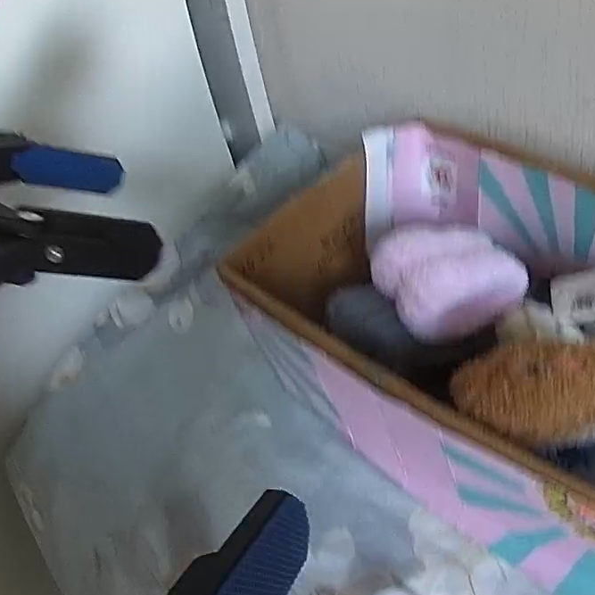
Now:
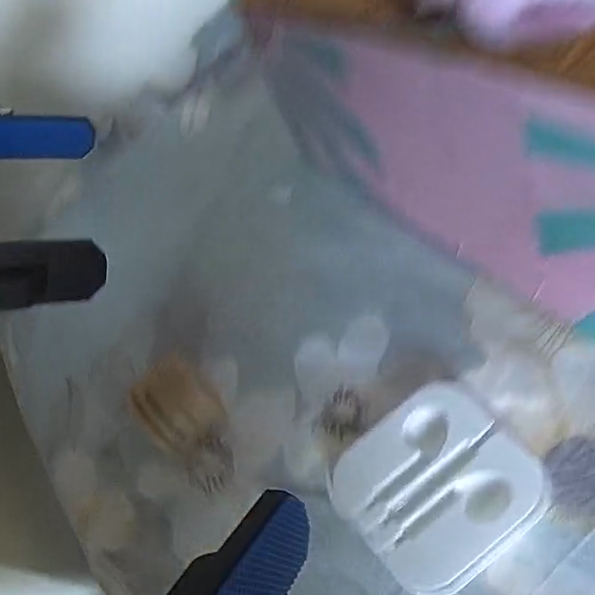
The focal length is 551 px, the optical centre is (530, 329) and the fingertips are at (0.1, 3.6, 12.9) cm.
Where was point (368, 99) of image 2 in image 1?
[329, 385]
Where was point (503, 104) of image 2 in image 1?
[426, 432]
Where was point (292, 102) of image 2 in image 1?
[266, 347]
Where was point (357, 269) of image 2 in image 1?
[326, 491]
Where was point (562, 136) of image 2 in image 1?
[465, 457]
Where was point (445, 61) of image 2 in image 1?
[386, 397]
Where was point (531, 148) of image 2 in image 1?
[446, 456]
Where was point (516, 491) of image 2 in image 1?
out of view
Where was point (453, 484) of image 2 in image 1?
out of view
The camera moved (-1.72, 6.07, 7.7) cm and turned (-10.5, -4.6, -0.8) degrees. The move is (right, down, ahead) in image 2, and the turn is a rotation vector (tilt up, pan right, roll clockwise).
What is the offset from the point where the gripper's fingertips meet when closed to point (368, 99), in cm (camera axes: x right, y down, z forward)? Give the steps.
Same point in image 1: (329, 385)
Lens distortion: too large to triangulate
Depth ~ 18.0 cm
Right of the camera ~ -5.8 cm
Down from the camera ~ -8.3 cm
Offset = (right, down, depth) - fingertips = (-5.8, -8.3, 18.0) - (0.1, 3.6, 12.9) = (-5.9, -11.9, 5.1) cm
Is that point where the fingertips would close? no
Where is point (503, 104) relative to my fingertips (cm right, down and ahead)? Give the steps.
Same point in image 1: (426, 432)
Lens distortion: large, but it mostly cancels out here
With the camera's turn undone = (426, 432) rotated by (10.5, 4.6, 0.8) degrees = (472, 328)
Parallax in y = 328 - 104 = 224 px
Pixels from centre = 328 - 329 = -1 px
Depth = (focal length * move down - pixels from centre * move ahead) / parallax = (551 * 6.07 - (-1) * 7.7) / 224 = (3344.57 - (-7.7)) / 224 = 3352.27 / 224 = 15.0 cm
Right of the camera ~ -0.8 cm
Down from the camera ~ -6.5 cm
Offset = (right, down, depth) - fingertips = (-0.8, -6.5, 15.0) - (0.1, 3.6, 12.9) = (-0.9, -10.1, 2.1) cm
Is that point where the fingertips would close? no
